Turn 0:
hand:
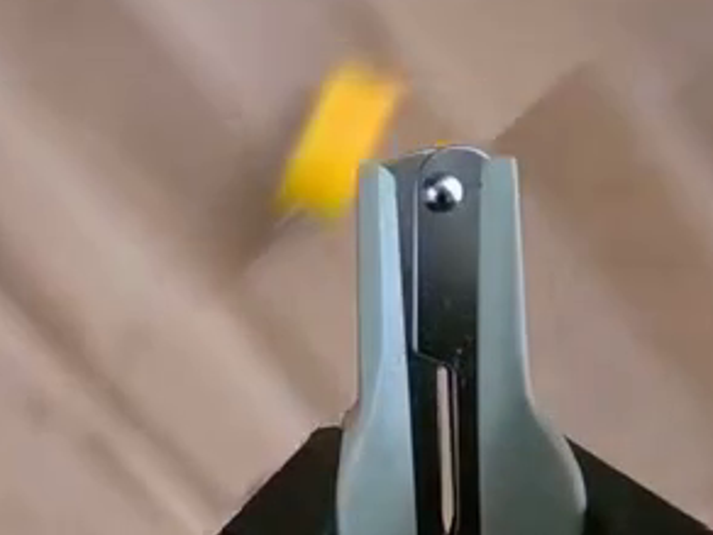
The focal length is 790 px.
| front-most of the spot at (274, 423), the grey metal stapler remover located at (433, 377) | The grey metal stapler remover located at (433, 377) |
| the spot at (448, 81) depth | 22 centimetres |
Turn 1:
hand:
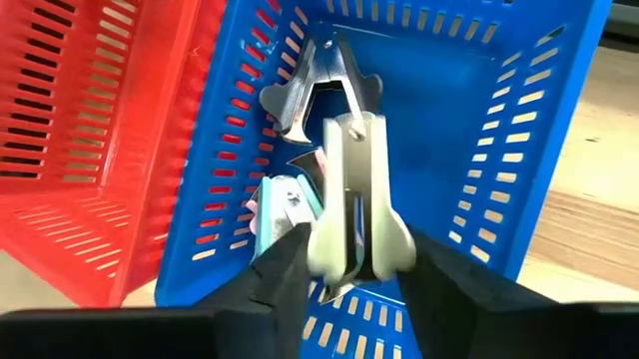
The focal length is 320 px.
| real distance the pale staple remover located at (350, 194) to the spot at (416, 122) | 7 centimetres |
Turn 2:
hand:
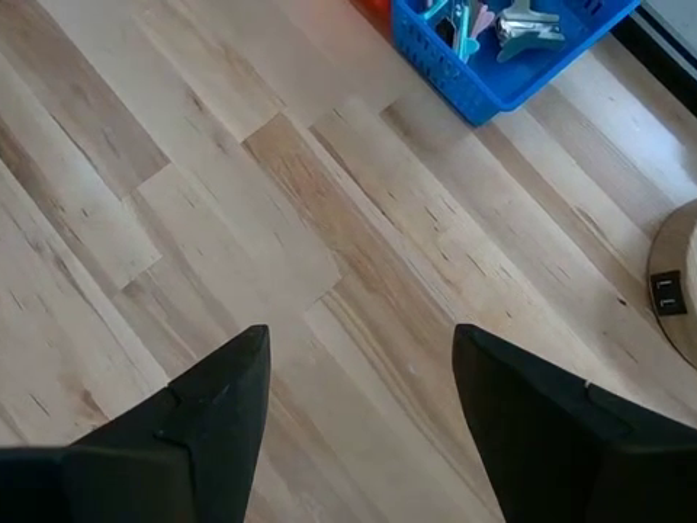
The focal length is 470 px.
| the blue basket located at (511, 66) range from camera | 35 centimetres |
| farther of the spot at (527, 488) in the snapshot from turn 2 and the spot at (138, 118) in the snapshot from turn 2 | The spot at (138, 118) in the snapshot from turn 2 |
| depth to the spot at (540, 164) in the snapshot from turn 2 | 34 centimetres |
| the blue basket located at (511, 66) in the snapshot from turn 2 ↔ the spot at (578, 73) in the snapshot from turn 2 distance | 5 centimetres |
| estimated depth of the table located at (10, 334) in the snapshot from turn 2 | 29 centimetres |
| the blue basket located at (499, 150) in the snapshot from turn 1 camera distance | 12 centimetres |
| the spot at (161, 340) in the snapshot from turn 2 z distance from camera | 30 centimetres |
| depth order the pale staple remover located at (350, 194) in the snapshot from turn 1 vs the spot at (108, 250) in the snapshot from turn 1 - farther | The spot at (108, 250) in the snapshot from turn 1 |
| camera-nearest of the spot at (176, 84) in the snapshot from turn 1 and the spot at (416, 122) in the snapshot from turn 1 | The spot at (176, 84) in the snapshot from turn 1 |
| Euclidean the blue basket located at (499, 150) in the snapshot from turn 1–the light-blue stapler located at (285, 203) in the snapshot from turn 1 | 9 centimetres |
